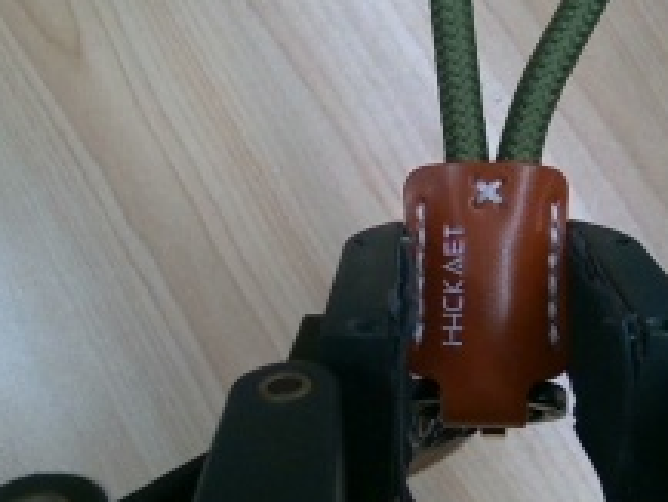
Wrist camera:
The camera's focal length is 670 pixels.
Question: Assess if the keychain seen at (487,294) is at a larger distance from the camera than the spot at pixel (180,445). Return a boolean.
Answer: False

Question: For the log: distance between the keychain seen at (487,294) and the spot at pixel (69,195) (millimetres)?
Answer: Approximately 160 mm.

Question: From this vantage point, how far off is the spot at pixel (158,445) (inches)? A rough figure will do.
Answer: Approximately 8 in.

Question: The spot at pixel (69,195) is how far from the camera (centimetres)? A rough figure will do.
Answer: Approximately 21 cm.

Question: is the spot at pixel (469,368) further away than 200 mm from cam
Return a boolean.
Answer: False

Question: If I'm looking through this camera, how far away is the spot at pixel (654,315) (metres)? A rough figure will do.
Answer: Approximately 0.07 m.

